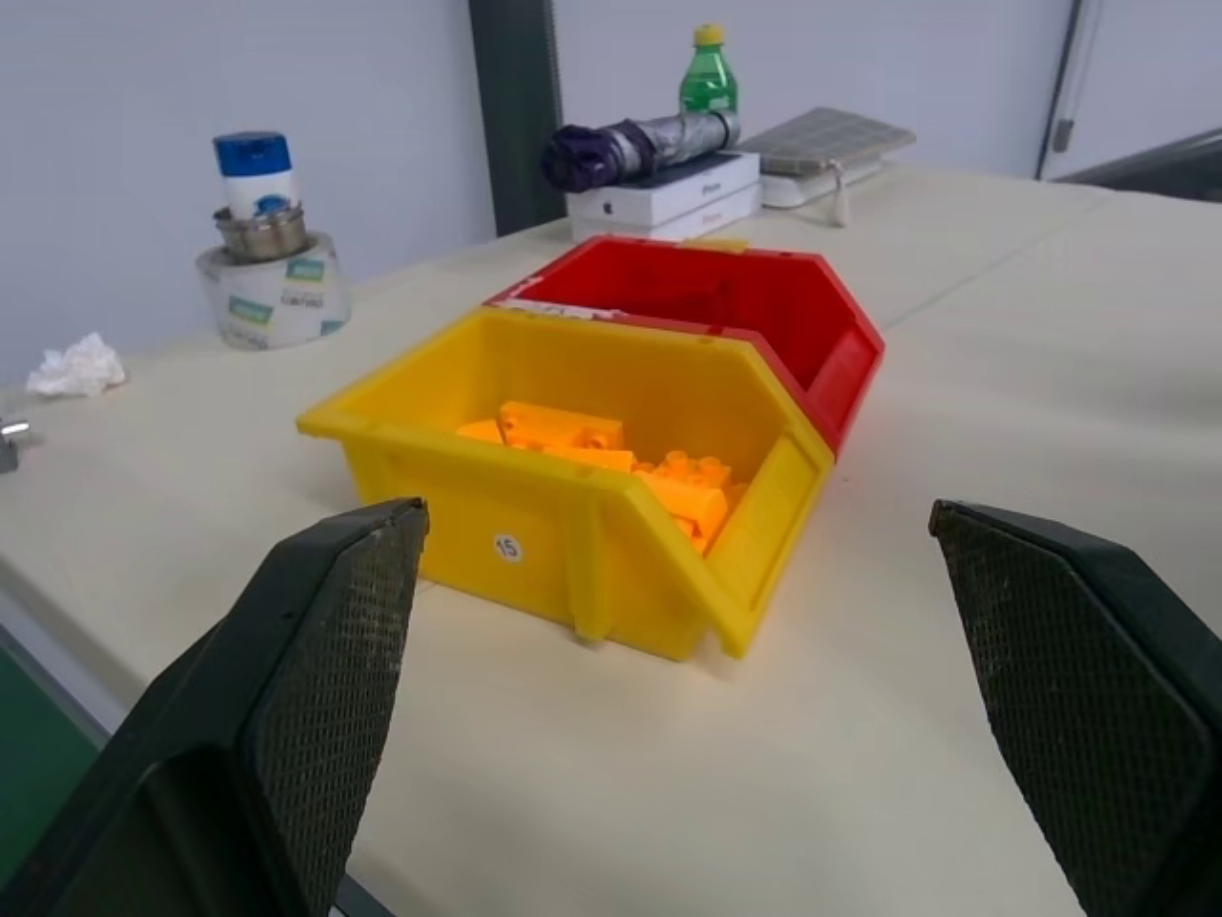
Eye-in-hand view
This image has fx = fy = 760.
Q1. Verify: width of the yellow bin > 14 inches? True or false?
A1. False.

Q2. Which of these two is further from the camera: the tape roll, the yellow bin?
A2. The tape roll.

